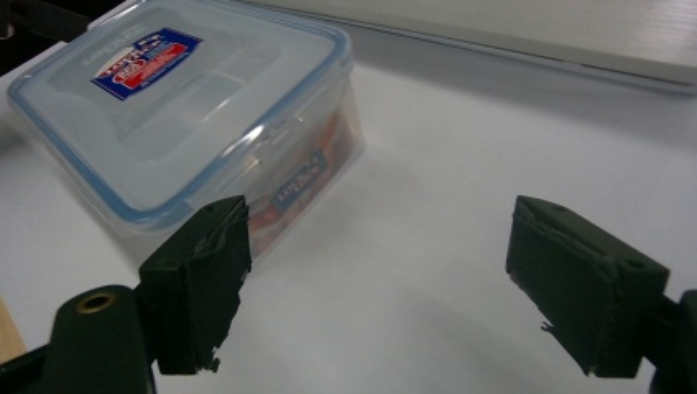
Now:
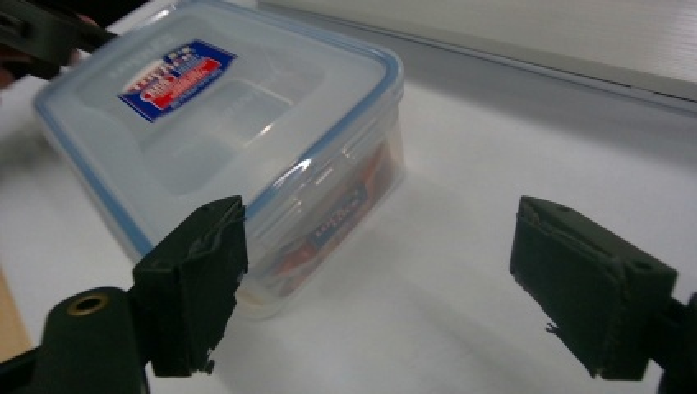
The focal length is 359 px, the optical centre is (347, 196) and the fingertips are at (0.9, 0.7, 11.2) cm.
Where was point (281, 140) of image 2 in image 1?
[241, 108]
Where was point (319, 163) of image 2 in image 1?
[274, 126]
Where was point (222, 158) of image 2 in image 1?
[188, 127]
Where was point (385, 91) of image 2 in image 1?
[334, 62]
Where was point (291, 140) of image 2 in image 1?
[250, 107]
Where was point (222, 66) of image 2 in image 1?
[189, 49]
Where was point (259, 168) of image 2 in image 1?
[220, 133]
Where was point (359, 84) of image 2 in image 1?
[310, 58]
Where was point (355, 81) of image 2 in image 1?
[307, 55]
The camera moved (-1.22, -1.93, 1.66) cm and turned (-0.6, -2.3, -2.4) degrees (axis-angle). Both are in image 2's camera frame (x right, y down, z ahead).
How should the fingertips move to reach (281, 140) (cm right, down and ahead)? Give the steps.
Same point in image 1: (241, 108)
Lens distortion: small
With the camera's turn undone = (241, 108) rotated by (0.6, 2.3, 2.4) degrees = (260, 101)
Disparity in y = 101 - 140 = -39 px
Pixels from centre = 101 - 196 = -95 px
Depth = (focal length * move down - pixels from centre * move ahead) / disparity = (359 * (-1.93) - (-95) * 1.66) / (-39) = (-692.87 - (-157.7)) / (-39) = -535.17 / (-39) = 13.7 cm
Right of the camera = (x - centre x) * depth / focal length = (281 - 347) * 13.7 / 359 = -2.5 cm
Down from the camera = (y - centre y) * depth / focal length = (140 - 196) * 13.7 / 359 = -2.1 cm
Offset = (right, down, depth) - fingertips = (-2.5, -2.1, 13.7) - (0.9, 0.7, 11.2) = (-3.4, -2.8, 2.5) cm
Would closing now pinch that exact spot? no
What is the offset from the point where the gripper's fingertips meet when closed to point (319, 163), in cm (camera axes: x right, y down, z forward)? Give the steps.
Same point in image 1: (274, 126)
Lens distortion: small
With the camera's turn undone = (274, 126) rotated by (0.6, 2.3, 2.4) degrees = (292, 120)
Disparity in y = 120 - 163 = -43 px
Pixels from centre = 120 - 196 = -76 px
Depth = (focal length * move down - pixels from centre * move ahead) / disparity = (359 * (-1.93) - (-76) * 1.66) / (-43) = (-692.87 - (-126.16)) / (-43) = -566.71 / (-43) = 13.2 cm
Right of the camera = (x - centre x) * depth / focal length = (319 - 347) * 13.2 / 359 = -1.0 cm
Down from the camera = (y - centre y) * depth / focal length = (163 - 196) * 13.2 / 359 = -1.2 cm
Offset = (right, down, depth) - fingertips = (-1.0, -1.2, 13.2) - (0.9, 0.7, 11.2) = (-1.9, -1.9, 2.0) cm
Would closing now pinch that exact spot? no
